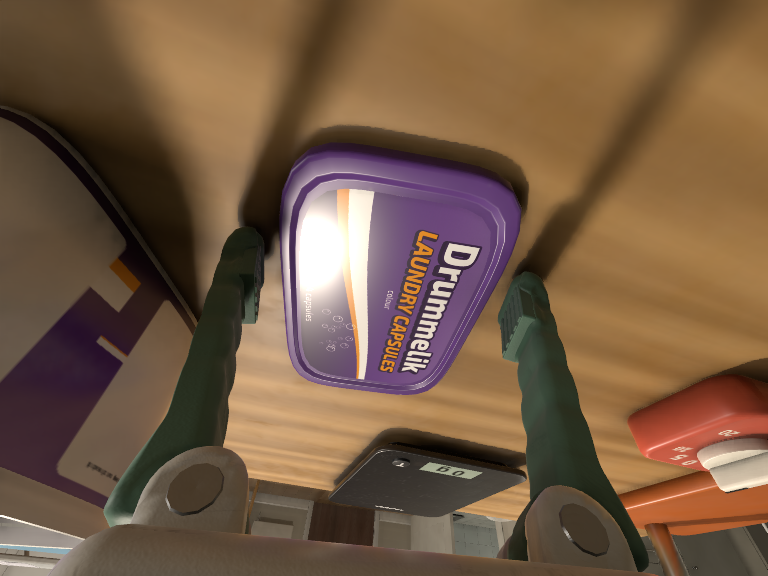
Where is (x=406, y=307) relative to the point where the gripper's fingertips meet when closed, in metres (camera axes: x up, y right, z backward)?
(-0.017, 0.011, -0.011)

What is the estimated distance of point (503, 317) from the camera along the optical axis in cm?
17.6

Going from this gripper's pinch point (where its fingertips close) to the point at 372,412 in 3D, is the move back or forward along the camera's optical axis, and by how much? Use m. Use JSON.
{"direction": "forward", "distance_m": 0.123}

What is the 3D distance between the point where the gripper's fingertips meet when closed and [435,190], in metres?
0.06

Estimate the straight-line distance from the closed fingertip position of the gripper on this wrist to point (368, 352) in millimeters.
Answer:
67

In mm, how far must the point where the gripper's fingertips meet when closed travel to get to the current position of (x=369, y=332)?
45

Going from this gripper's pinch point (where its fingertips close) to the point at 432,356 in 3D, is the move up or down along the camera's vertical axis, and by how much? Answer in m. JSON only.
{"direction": "down", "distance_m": 0.051}

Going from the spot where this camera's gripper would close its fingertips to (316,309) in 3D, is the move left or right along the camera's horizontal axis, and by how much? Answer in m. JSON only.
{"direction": "left", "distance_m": 0.041}

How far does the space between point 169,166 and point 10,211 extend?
5.3 cm

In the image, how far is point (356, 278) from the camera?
174mm

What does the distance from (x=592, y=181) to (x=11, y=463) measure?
0.773 feet

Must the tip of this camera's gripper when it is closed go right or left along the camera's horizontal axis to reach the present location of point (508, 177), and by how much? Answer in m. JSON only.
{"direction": "right", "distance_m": 0.050}

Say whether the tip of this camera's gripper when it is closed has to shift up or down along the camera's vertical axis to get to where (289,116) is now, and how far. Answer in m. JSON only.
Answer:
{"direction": "up", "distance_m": 0.059}

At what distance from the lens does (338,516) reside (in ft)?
13.32

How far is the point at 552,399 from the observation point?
10.4 cm

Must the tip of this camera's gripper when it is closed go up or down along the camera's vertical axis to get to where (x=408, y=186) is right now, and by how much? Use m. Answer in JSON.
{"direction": "up", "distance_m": 0.035}

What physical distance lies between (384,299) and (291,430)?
225mm

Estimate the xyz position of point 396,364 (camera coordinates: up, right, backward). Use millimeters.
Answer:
(-52, 9, -229)

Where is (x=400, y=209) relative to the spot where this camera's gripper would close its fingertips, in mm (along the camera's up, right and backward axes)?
(28, 5, 32)

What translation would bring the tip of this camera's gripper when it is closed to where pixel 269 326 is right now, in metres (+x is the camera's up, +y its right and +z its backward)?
(-0.031, -0.077, -0.043)
